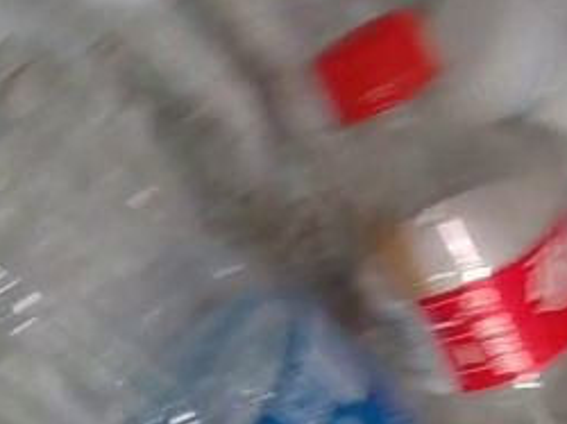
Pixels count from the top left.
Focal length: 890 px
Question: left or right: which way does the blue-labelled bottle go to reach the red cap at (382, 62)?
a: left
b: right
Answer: b

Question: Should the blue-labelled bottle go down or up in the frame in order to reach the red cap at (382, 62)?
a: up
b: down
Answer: a

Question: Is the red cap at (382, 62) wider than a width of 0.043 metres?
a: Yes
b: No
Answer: b

